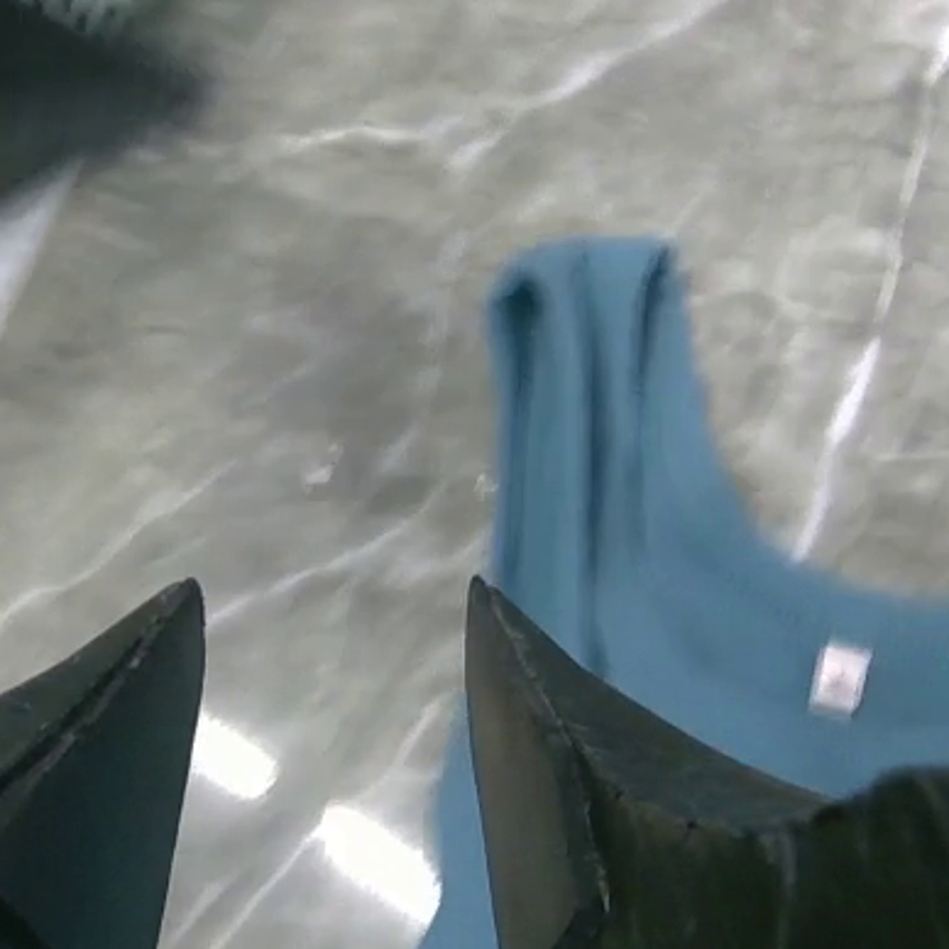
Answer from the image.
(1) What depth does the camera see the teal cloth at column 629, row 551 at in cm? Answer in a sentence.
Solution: The depth is 27.8 centimeters.
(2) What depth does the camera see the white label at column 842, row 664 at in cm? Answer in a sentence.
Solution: The depth is 26.0 centimeters.
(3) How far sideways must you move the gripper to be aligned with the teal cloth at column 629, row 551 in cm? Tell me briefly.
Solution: 8.1 centimeters to the right, roughly.
